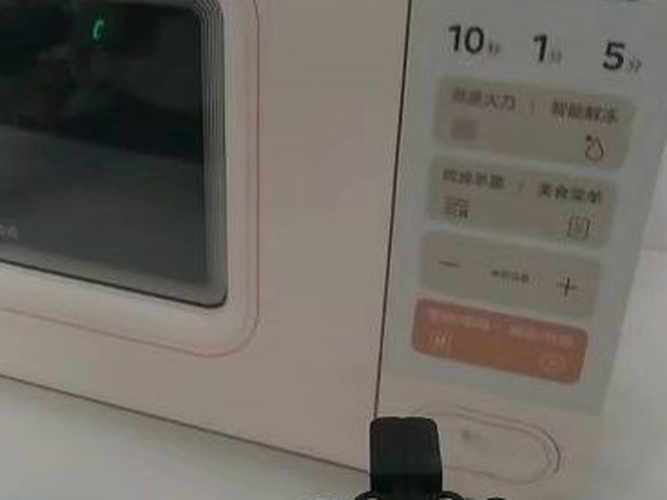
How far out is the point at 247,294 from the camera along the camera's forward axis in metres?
0.277

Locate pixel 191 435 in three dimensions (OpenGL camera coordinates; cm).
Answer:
(-6.4, -8.3, -33.3)

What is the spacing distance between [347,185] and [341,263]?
30mm

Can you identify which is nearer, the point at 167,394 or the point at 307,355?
the point at 307,355

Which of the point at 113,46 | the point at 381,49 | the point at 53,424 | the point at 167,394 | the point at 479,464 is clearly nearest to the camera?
the point at 381,49

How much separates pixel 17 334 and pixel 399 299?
186 millimetres

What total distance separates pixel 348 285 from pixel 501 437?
0.080m

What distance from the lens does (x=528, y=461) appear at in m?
0.268

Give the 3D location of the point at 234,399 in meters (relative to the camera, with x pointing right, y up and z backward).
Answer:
(-0.040, -0.061, -0.304)

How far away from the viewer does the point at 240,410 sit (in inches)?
12.02

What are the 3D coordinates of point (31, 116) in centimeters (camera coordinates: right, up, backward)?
(-11.7, 5.2, -28.1)

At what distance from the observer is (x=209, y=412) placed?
0.313 m

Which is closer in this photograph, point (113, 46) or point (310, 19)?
point (310, 19)

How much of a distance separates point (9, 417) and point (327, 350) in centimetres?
16.5

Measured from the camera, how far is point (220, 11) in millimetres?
233

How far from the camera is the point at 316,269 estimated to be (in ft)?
0.859

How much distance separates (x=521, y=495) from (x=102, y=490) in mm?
168

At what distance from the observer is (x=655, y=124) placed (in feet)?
0.658

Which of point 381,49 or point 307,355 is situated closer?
point 381,49

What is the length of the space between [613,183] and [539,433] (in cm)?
10.0

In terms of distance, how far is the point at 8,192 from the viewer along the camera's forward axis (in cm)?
30.2

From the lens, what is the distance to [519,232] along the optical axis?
0.750ft

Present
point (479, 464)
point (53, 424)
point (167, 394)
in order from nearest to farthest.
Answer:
point (479, 464)
point (167, 394)
point (53, 424)
